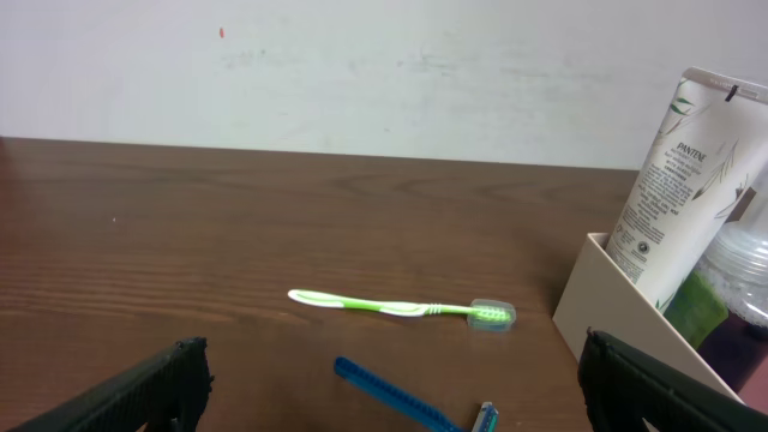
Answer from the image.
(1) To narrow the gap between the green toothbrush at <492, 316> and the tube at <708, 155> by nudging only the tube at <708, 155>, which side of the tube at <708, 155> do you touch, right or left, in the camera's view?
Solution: right
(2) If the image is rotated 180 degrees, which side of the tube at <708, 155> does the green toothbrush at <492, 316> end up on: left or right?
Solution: right
